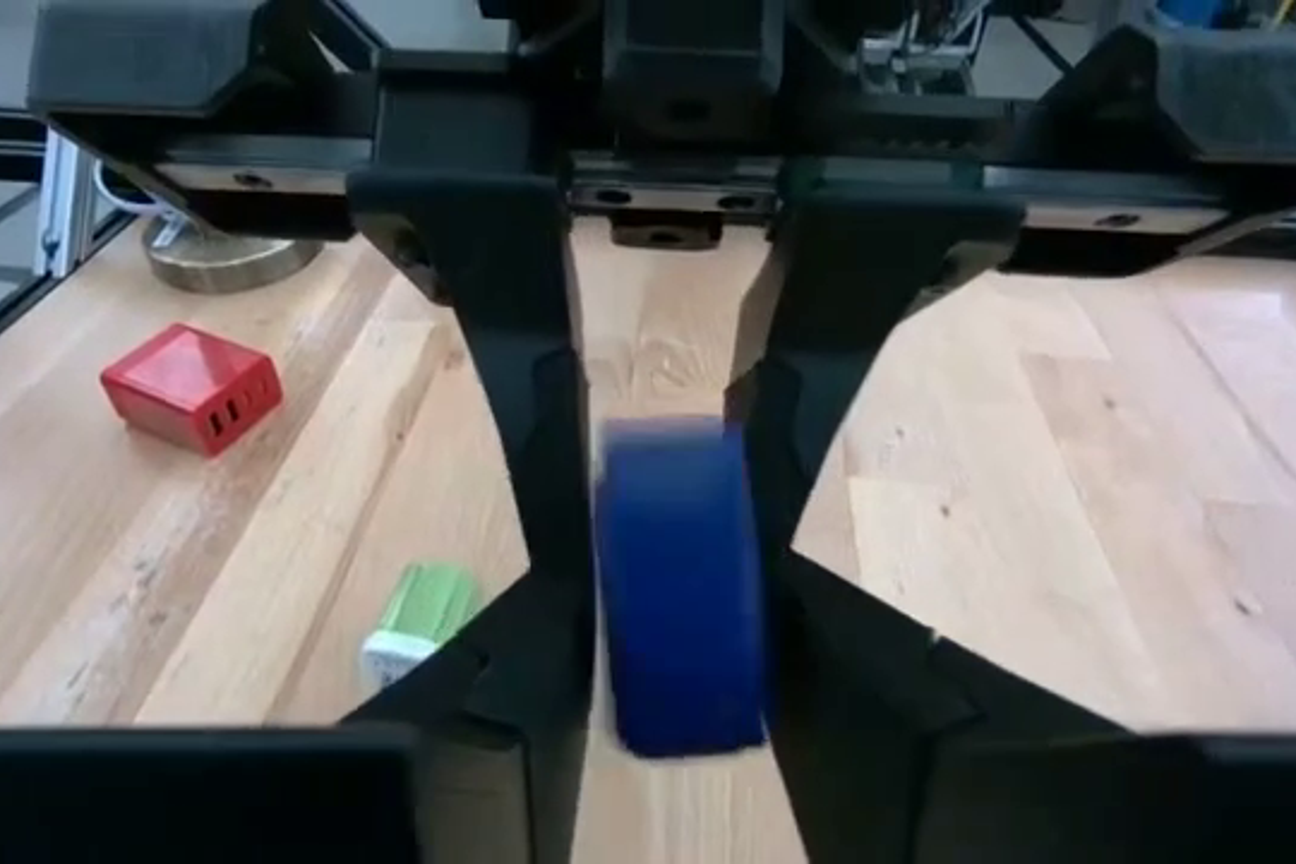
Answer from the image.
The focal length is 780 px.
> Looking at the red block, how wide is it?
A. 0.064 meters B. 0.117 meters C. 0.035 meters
A. 0.064 meters
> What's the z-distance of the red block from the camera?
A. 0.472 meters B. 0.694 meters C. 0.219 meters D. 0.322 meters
D. 0.322 meters
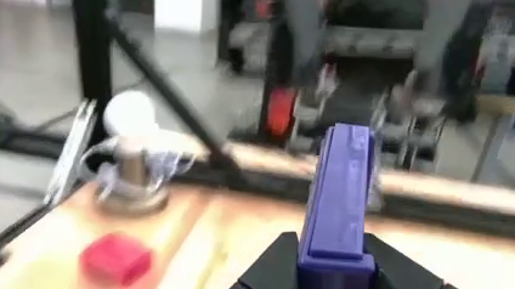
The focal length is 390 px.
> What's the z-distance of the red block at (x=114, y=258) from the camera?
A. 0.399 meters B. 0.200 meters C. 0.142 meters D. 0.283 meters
A. 0.399 meters
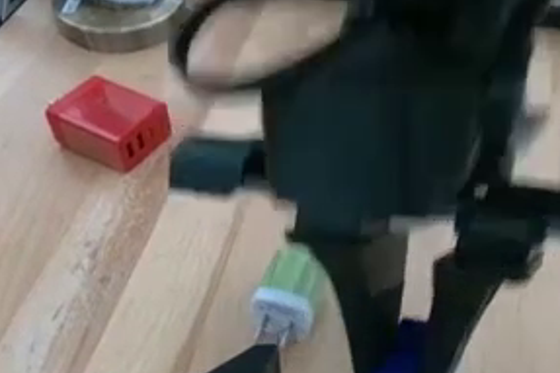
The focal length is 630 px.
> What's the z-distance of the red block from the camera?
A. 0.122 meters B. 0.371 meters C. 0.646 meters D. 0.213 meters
B. 0.371 meters
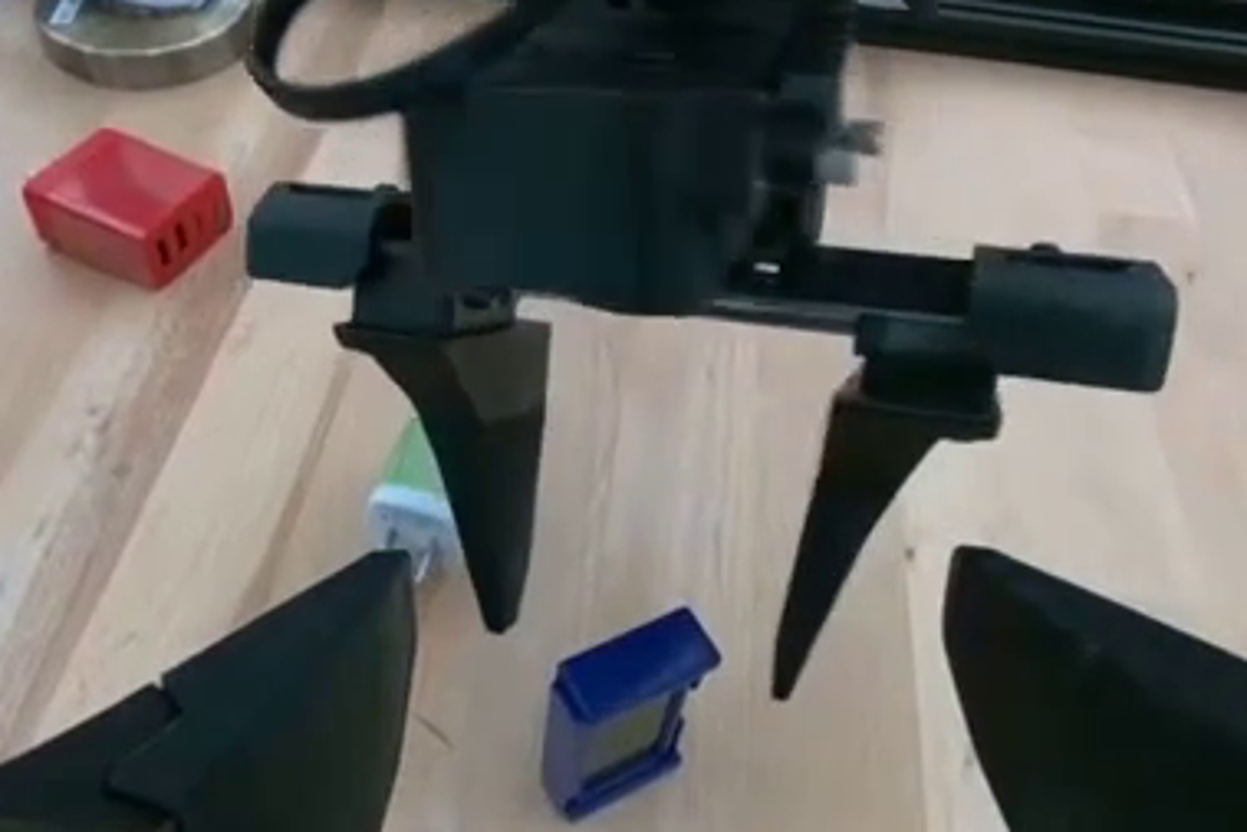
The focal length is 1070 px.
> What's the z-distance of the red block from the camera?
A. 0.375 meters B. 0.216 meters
A. 0.375 meters
